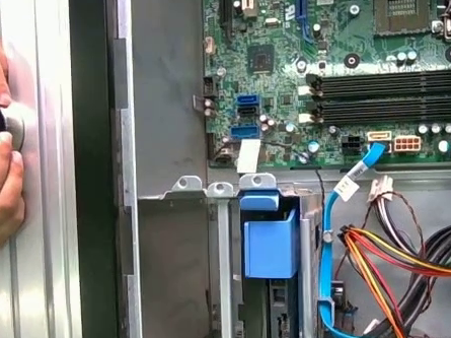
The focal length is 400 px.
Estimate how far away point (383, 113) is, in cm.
30.3
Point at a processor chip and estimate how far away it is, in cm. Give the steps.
Location: (401, 2)
Edges: (374, 8), (430, 6)
Size in the image = √((430 - 374)² + (8 - 6)²) = 56 px
Real size ≈ 4.1 cm
Distance from the camera = focal length · real size / size in the image = 400 · 4.1 / 56 = 29.3 cm
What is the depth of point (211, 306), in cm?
34.8
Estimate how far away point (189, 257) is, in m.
0.304
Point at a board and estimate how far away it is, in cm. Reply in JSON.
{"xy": [265, 58], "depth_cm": 32.2}
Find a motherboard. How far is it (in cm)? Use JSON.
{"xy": [339, 53], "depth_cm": 31.2}
